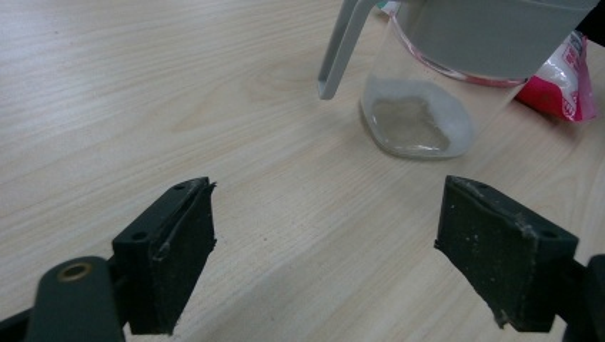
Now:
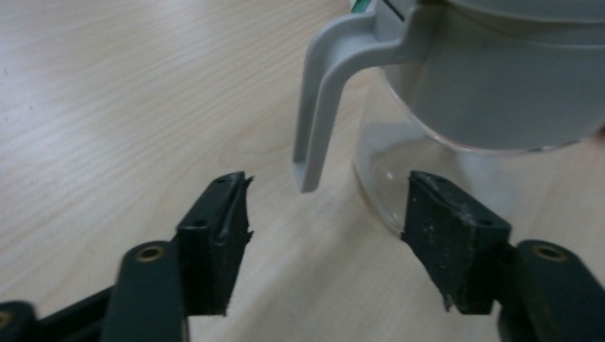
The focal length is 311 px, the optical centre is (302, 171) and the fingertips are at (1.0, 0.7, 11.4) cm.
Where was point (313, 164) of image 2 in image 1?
[332, 82]
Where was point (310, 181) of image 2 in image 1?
[328, 93]
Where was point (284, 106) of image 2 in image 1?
[311, 55]
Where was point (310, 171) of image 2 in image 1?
[329, 87]
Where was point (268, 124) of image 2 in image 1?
[297, 64]
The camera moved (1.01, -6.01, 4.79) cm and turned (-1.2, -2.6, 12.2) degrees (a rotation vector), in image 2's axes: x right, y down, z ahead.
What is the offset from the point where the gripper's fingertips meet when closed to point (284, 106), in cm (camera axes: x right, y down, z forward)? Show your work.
Match in image 1: (311, 55)
Lens distortion: small
With the camera's turn undone = (311, 55) rotated by (1.2, 2.6, -12.2) degrees = (300, 47)
Parallax in y = 47 − 106 = -59 px
Pixels from centre = 47 − 171 = -124 px
Depth = (focal length × move down − pixels from centre × move ahead) / parallax = (311 × (-6.01) − (-124) × 4.79) / (-59) = (-1869.11 − (-593.96)) / (-59) = -1275.15 / (-59) = 21.6 cm
Right of the camera = (x − centre x) × depth / focal length = (284 − 302) × 21.6 / 311 = -1.3 cm
Down from the camera = (y − centre y) × depth / focal length = (106 − 171) × 21.6 / 311 = -4.5 cm
From the fingertips = (right, down, depth) − fingertips = (-1.3, -4.5, 21.6) − (1.0, 0.7, 11.4) = (-2.3, -5.2, 10.2) cm
Between the fingers? no
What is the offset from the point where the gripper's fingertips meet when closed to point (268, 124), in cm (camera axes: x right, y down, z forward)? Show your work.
Match in image 1: (297, 64)
Lens distortion: small
With the camera's turn undone = (297, 64) rotated by (1.2, 2.6, -12.2) degrees = (288, 59)
Parallax in y = 59 − 124 = -65 px
Pixels from centre = 59 − 171 = -112 px
Depth = (focal length × move down − pixels from centre × move ahead) / parallax = (311 × (-6.01) − (-112) × 4.79) / (-65) = (-1869.11 − (-536.48)) / (-65) = -1332.63 / (-65) = 20.5 cm
Right of the camera = (x − centre x) × depth / focal length = (268 − 302) × 20.5 / 311 = -2.2 cm
Down from the camera = (y − centre y) × depth / focal length = (124 − 171) × 20.5 / 311 = -3.1 cm
From the fingertips = (right, down, depth) − fingertips = (-2.2, -3.1, 20.5) − (1.0, 0.7, 11.4) = (-3.2, -3.8, 9.1) cm
Between the fingers? no
